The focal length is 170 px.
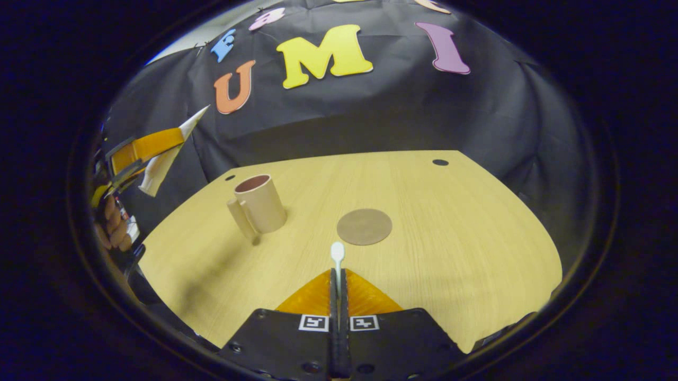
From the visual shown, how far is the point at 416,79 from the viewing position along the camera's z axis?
39.8cm

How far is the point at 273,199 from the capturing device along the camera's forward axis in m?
0.290

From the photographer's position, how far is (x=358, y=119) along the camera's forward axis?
55.8cm

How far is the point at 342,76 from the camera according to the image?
18.47 inches

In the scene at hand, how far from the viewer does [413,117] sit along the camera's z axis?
50.3 cm

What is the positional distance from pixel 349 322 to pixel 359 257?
16.2 centimetres

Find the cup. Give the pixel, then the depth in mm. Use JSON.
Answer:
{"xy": [260, 204], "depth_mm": 270}

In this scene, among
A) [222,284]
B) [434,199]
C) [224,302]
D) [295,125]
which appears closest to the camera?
[224,302]

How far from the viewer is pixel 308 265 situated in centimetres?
22.1

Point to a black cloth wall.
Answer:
[476, 111]

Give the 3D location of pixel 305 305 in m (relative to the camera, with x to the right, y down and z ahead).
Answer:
(-0.024, 0.082, 0.087)

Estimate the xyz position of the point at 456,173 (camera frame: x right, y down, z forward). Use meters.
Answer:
(0.321, -0.068, 0.389)

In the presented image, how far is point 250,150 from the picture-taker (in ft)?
2.414

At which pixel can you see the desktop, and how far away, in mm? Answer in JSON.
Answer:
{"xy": [451, 238], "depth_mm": 215}

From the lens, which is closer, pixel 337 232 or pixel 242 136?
pixel 337 232

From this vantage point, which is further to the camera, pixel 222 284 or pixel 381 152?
pixel 381 152

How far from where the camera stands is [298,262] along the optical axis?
0.752 feet

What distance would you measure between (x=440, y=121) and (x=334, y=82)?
0.418m

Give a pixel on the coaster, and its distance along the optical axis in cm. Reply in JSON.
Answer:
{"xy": [364, 226], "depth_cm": 28.0}

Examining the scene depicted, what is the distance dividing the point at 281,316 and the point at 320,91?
0.691 meters

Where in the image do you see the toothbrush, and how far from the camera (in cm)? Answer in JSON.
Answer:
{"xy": [337, 259], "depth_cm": 14.2}

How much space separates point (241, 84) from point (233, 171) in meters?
0.541
